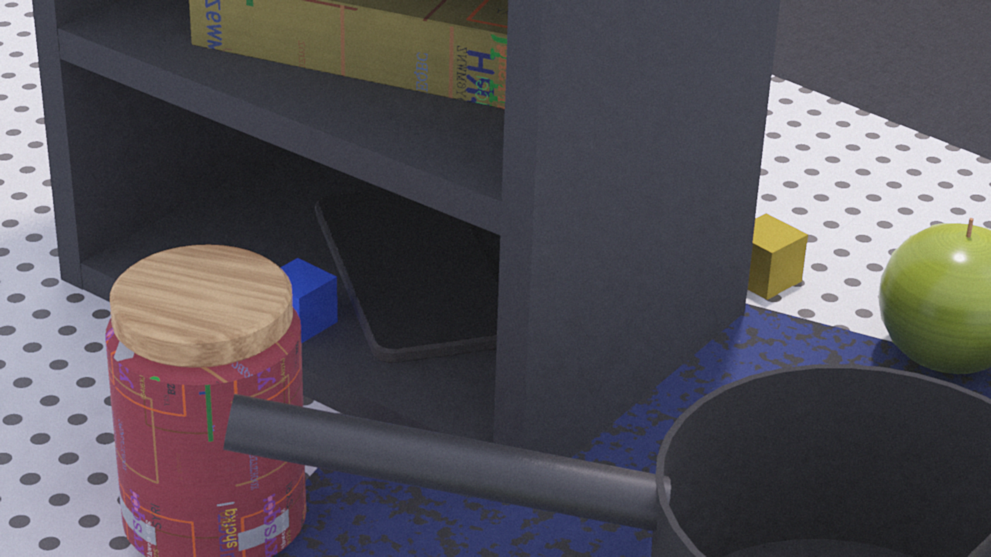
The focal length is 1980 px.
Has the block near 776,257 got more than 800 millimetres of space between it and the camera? Yes
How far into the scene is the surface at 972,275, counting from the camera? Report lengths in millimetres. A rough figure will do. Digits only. 962
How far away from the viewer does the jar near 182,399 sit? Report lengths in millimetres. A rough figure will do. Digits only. 803
